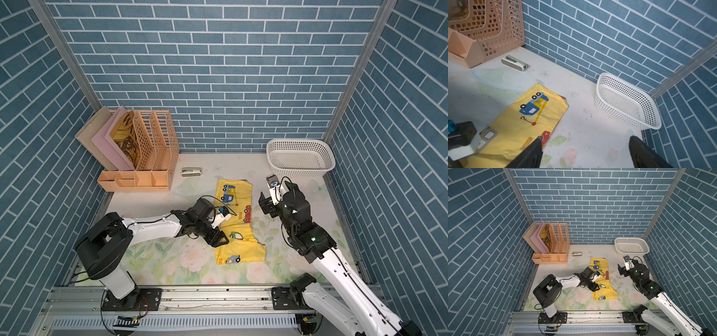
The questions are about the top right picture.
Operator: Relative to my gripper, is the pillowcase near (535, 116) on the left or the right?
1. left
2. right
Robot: 1.
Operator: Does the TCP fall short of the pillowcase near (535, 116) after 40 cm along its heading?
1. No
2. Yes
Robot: 1.
